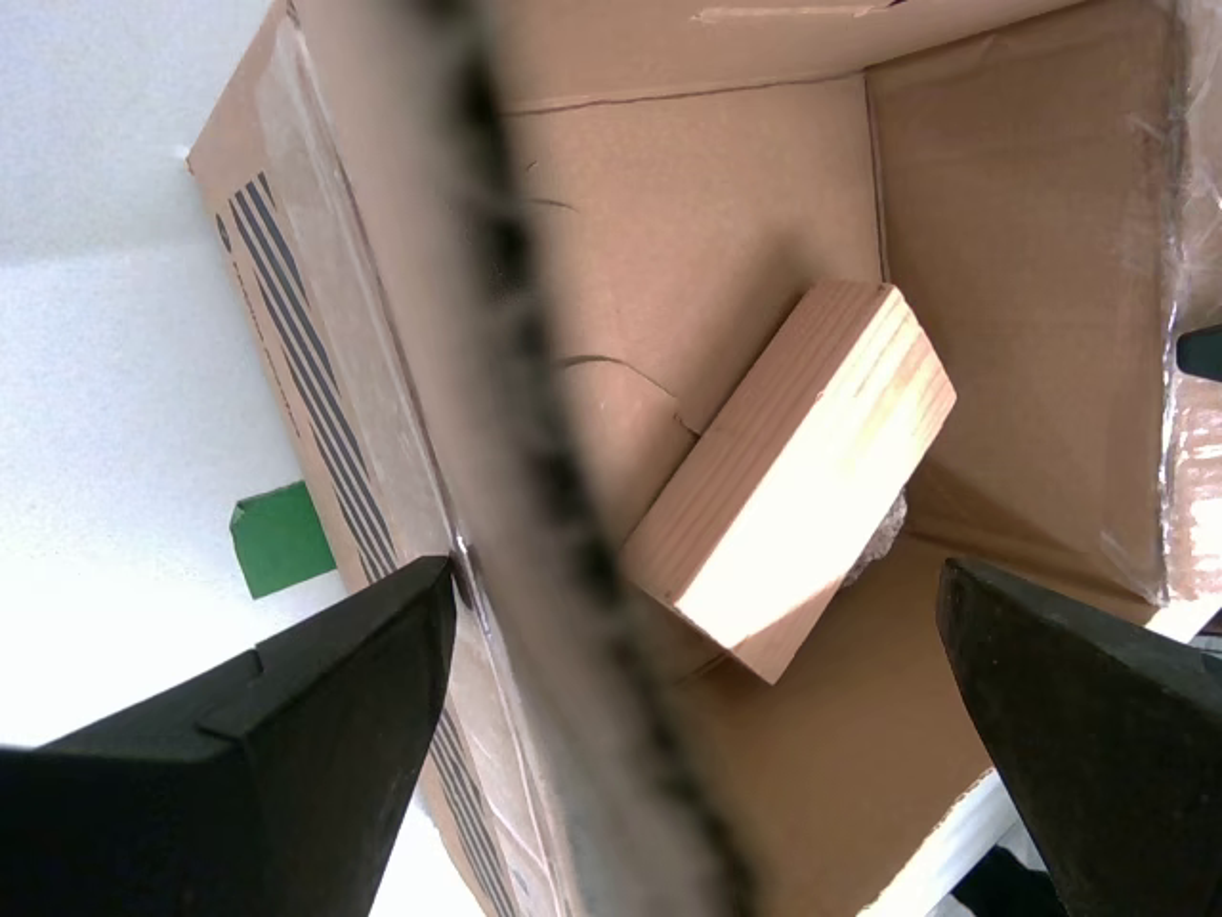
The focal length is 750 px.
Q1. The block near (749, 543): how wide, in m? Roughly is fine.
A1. ~0.07m

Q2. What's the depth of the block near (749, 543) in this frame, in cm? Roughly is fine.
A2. ~23cm

